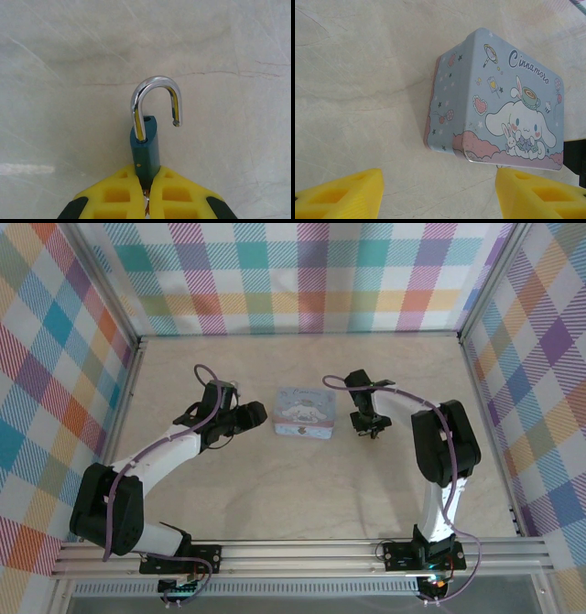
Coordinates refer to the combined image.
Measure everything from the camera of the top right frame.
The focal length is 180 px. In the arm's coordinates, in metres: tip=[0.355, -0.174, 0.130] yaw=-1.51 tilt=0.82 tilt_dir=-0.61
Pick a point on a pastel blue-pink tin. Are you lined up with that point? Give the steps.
Pastel blue-pink tin: at (499, 105)
Going straight down, the gripper lands at: (379, 159)
Gap right in the picture ≈ 0.093 m
Gap up in the picture ≈ 0.051 m
Picture right, in the arm's axes = (cos(yaw), sin(yaw)) = (cos(-1.51), sin(-1.51)) = (0.061, -0.998)
Picture up, in the arm's axes = (-sin(yaw), cos(yaw)) = (0.998, 0.061)
Move = gap right · picture right + gap up · picture up = 0.093 · (0.061, -0.998) + 0.051 · (0.998, 0.061) = (0.057, -0.090) m
New position = tip + move = (0.355, -0.174) + (0.057, -0.090) = (0.412, -0.264) m
Length of the move = √(0.057² + (-0.090)²) = 0.107 m
Lined up (within 0.02 m)? 0.107 ≥ 0.02, so no
